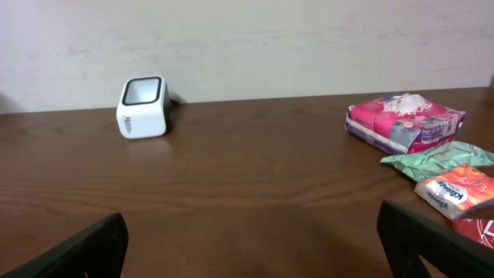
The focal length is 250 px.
Measured only along the gripper's pointing direction, how far away from the fingertips is the teal packet at pixel column 422, row 165 in metres? Roughly is fine. Reply in plain English. Answer: 0.21 metres or so.
Say whether the arm needs to shift left or right to align with the teal packet at pixel column 422, row 165. Reply in plain English. Answer: Right, I think.
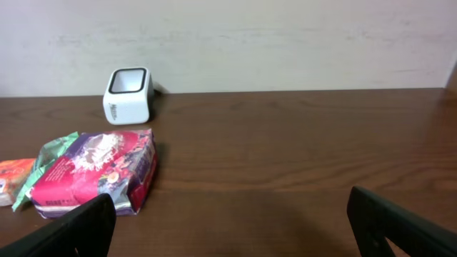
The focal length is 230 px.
Measured only along the gripper's pointing direction, how far away from the fingertips is the white barcode scanner at pixel column 129, row 93 in metres? Roughly is fine. Reply in plain English. Answer: 0.38 metres or so.
Say whether the arm needs to shift left or right to align with the white barcode scanner at pixel column 129, row 93. Reply in plain English. Answer: Left, I think.
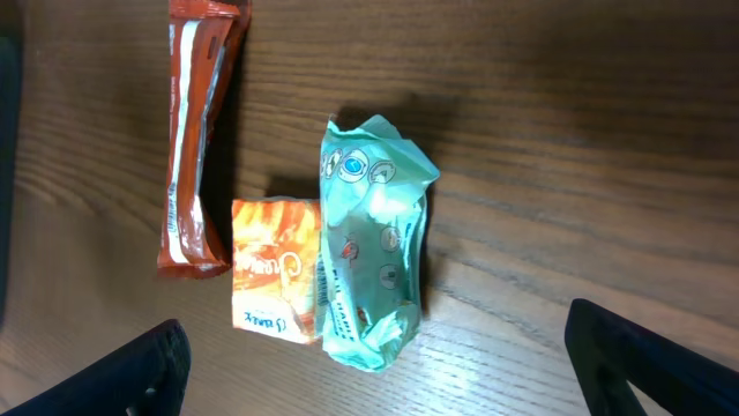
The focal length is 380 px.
Measured only along the gripper's pointing direction, how far away from the fingertips is the packet at pixel column 378, row 172 in metres? Roughly is fine. Reply in plain English. Answer: 0.07 metres or so.
